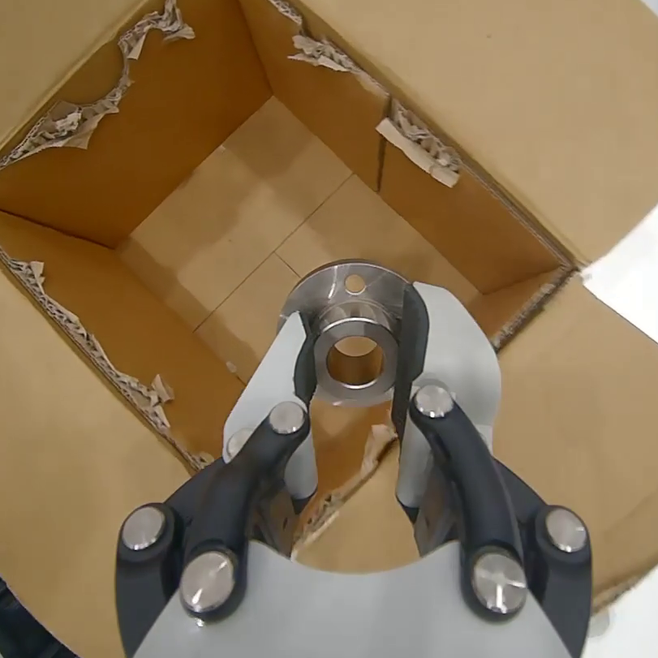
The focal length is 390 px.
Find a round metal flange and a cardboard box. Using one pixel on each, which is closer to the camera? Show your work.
Round metal flange: at (352, 298), depth ≈ 12.5 cm
Cardboard box: at (392, 69), depth ≈ 21.9 cm
Comparison: 12.5 < 21.9
Answer: round metal flange
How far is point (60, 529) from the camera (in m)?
0.20
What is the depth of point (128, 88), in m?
0.26
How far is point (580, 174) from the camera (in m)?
0.21
